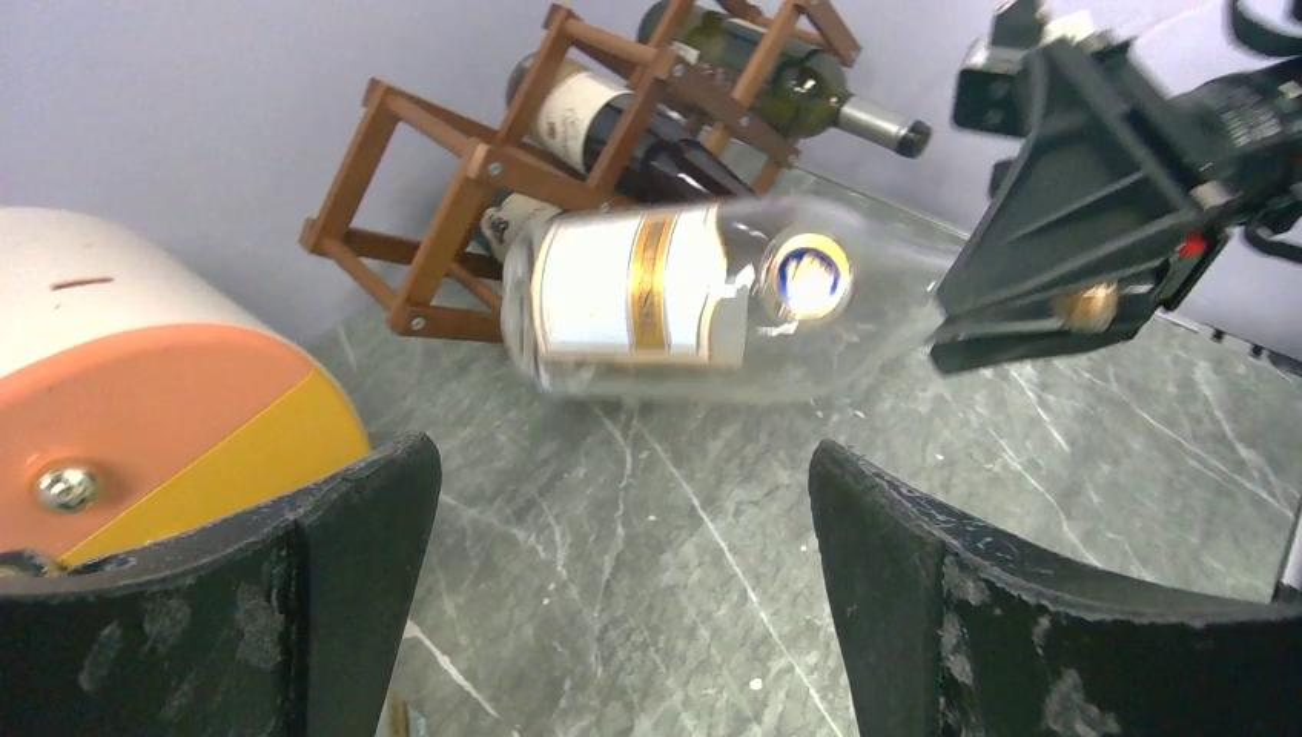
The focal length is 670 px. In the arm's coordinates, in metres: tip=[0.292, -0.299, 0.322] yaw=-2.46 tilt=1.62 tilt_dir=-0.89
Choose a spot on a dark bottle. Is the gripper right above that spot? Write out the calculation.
Dark bottle: pixel (676, 172)
Going straight down, the gripper lands: below the image
Error right in the image: about 0.017 m
Error up in the image: about 0.349 m
Image right, in the arm's axes = (cos(yaw), sin(yaw)) = (cos(-2.46), sin(-2.46)) = (-0.777, -0.630)
Image up, in the arm's axes = (-sin(yaw), cos(yaw)) = (0.630, -0.777)
Move = error right * image right + error up * image up = 0.017 * (-0.777, -0.630) + 0.349 * (0.630, -0.777) = (0.207, -0.282) m
New position = tip + move = (0.292, -0.299) + (0.207, -0.282) = (0.499, -0.581) m
Distance to move = sqrt(0.207^2 + (-0.282)^2) = 0.350 m
Lined up (within 0.02 m)? 0.350 >= 0.02, so no
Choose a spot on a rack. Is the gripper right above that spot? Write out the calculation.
Rack: pixel (504, 161)
Going straight down, the gripper lands: below the image
Error right in the image: about -0.084 m
Error up in the image: about 0.259 m
Image right, in the arm's axes = (cos(yaw), sin(yaw)) = (cos(-2.46), sin(-2.46)) = (-0.777, -0.630)
Image up, in the arm's axes = (-sin(yaw), cos(yaw)) = (0.630, -0.777)
Move = error right * image right + error up * image up = -0.084 * (-0.777, -0.630) + 0.259 * (0.630, -0.777) = (0.228, -0.148) m
New position = tip + move = (0.292, -0.299) + (0.228, -0.148) = (0.520, -0.447) m
Distance to move = sqrt(0.228^2 + (-0.148)^2) = 0.272 m
Lined up (within 0.02 m)? 0.272 >= 0.02, so no
